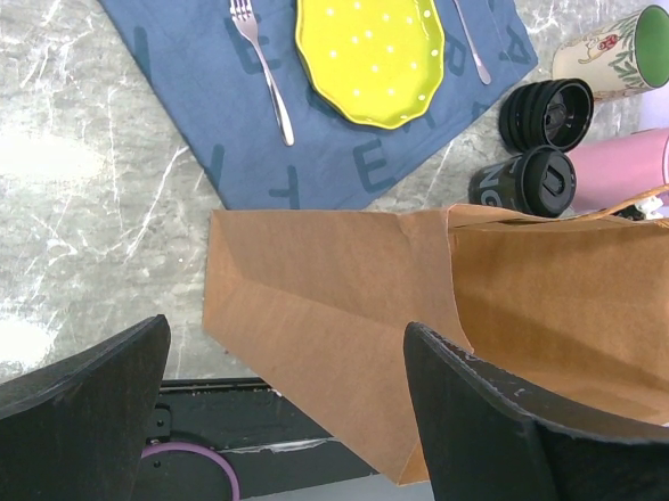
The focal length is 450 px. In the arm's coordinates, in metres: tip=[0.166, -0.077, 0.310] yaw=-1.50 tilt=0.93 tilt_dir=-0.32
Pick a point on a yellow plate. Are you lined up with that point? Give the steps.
Yellow plate: at (370, 54)
Going straight down, the gripper lands at: (148, 280)
Gap right in the picture ≈ 0.235 m
Gap up in the picture ≈ 0.252 m
Picture right, in the arm's axes = (cos(yaw), sin(yaw)) = (cos(-1.50), sin(-1.50)) = (0.071, -0.997)
Picture up, in the arm's axes = (-sin(yaw), cos(yaw)) = (0.997, 0.071)
Move = gap right × picture right + gap up × picture up = 0.235 × (0.071, -0.997) + 0.252 × (0.997, 0.071) = (0.268, -0.216) m
Target = tip + move = (0.166, -0.077) + (0.268, -0.216) = (0.434, -0.293) m
Distance to move = √(0.268² + (-0.216)²) = 0.344 m
Lined up (within 0.02 m)? 0.344 ≥ 0.02, so no
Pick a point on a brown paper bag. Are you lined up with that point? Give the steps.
Brown paper bag: at (316, 293)
Going straight down, the gripper lands at: (148, 280)
Gap right in the picture ≈ 0.070 m
Gap up in the picture ≈ 0.002 m
Picture right, in the arm's axes = (cos(yaw), sin(yaw)) = (cos(-1.50), sin(-1.50)) = (0.071, -0.997)
Picture up, in the arm's axes = (-sin(yaw), cos(yaw)) = (0.997, 0.071)
Move = gap right × picture right + gap up × picture up = 0.070 × (0.071, -0.997) + 0.002 × (0.997, 0.071) = (0.007, -0.070) m
Target = tip + move = (0.166, -0.077) + (0.007, -0.070) = (0.173, -0.147) m
Distance to move = √(0.007² + (-0.070)²) = 0.070 m
Lined up (within 0.02 m)? 0.070 ≥ 0.02, so no
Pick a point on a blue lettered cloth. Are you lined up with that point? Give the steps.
Blue lettered cloth: at (202, 68)
Going straight down, the gripper lands at: (148, 280)
Gap right in the picture ≈ 0.046 m
Gap up in the picture ≈ 0.201 m
Picture right, in the arm's axes = (cos(yaw), sin(yaw)) = (cos(-1.50), sin(-1.50)) = (0.071, -0.997)
Picture up, in the arm's axes = (-sin(yaw), cos(yaw)) = (0.997, 0.071)
Move = gap right × picture right + gap up × picture up = 0.046 × (0.071, -0.997) + 0.201 × (0.997, 0.071) = (0.204, -0.032) m
Target = tip + move = (0.166, -0.077) + (0.204, -0.032) = (0.370, -0.109) m
Distance to move = √(0.204² + (-0.032)²) = 0.206 m
Lined up (within 0.02 m)? 0.206 ≥ 0.02, so no
